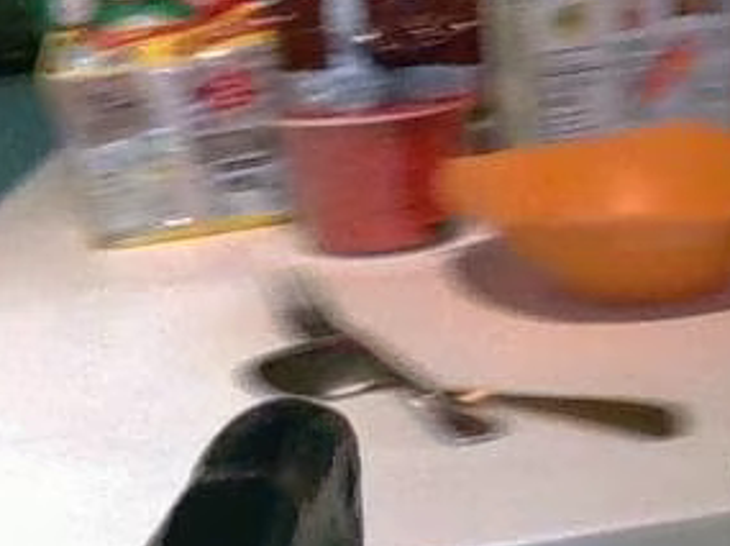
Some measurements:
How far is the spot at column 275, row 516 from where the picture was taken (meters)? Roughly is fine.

0.08m

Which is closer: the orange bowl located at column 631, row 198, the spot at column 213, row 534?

the spot at column 213, row 534

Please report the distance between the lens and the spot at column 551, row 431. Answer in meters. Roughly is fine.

0.36m

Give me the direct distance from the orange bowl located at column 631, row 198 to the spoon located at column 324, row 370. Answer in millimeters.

219mm

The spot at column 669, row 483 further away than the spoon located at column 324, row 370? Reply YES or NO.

NO

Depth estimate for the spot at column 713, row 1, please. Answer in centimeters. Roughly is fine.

59cm

